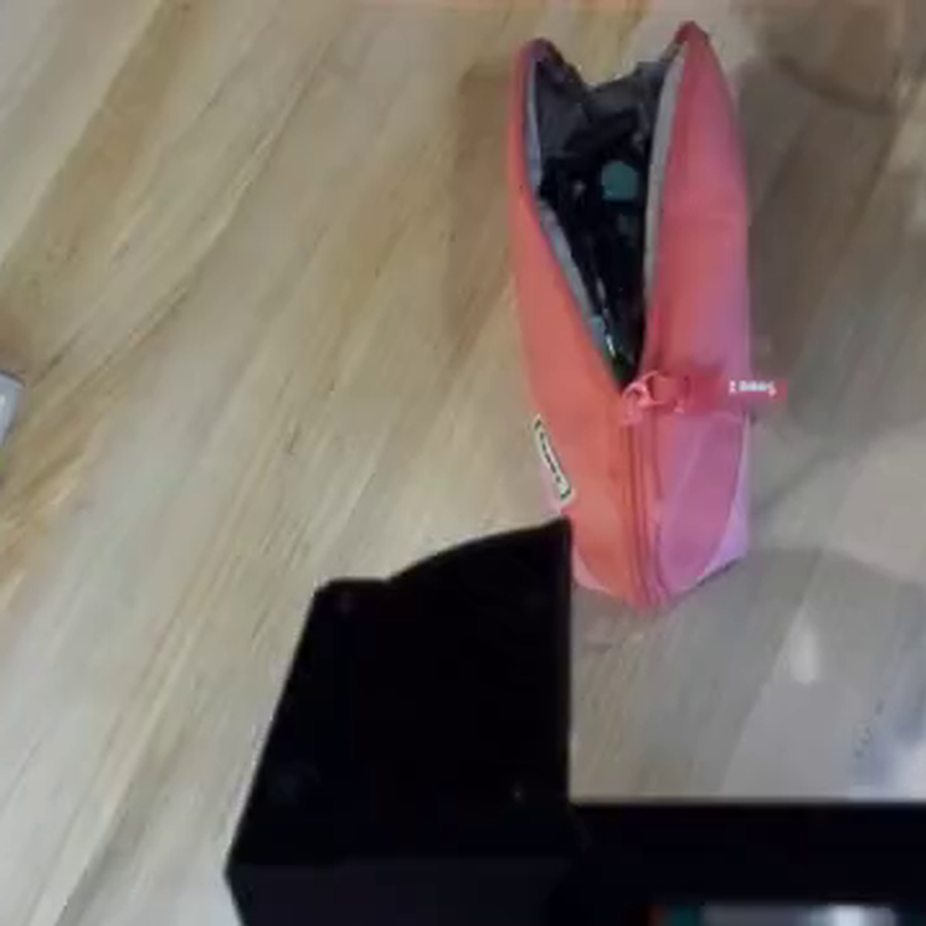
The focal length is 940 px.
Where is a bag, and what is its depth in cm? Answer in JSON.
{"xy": [623, 145], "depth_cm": 41.6}
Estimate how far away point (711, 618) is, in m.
0.408
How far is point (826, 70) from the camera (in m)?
0.452
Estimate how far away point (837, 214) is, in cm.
43.8
